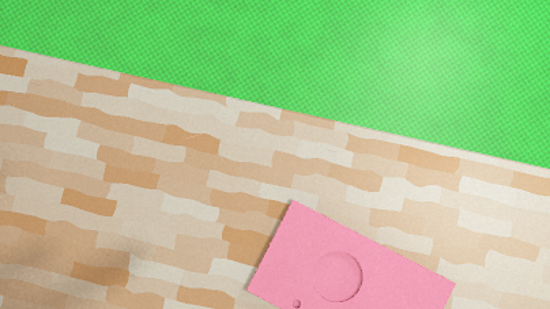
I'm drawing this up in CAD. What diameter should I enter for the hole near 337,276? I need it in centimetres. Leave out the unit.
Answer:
5
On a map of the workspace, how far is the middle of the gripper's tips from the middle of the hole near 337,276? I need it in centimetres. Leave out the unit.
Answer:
5
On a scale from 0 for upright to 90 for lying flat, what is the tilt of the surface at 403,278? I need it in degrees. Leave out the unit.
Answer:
90
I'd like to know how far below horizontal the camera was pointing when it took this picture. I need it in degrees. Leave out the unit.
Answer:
84
